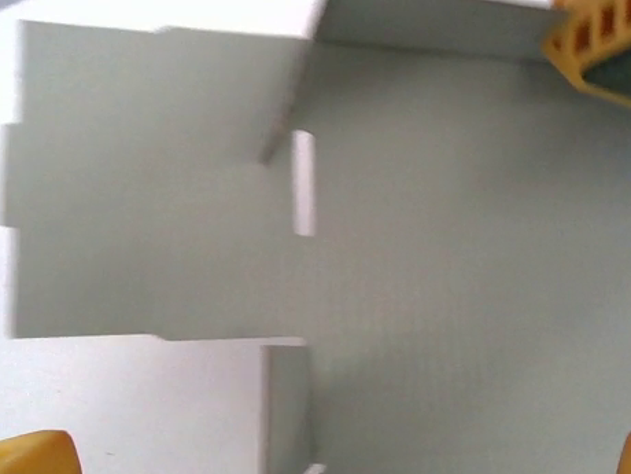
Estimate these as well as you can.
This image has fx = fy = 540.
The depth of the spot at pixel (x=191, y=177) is 167 mm.
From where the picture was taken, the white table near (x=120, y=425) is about 258 mm away.
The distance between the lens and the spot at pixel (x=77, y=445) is 256 mm.
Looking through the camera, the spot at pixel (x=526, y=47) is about 175 mm away.
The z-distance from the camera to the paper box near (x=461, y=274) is 178 mm.
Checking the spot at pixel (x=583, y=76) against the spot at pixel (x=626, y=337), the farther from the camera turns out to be the spot at pixel (x=626, y=337).
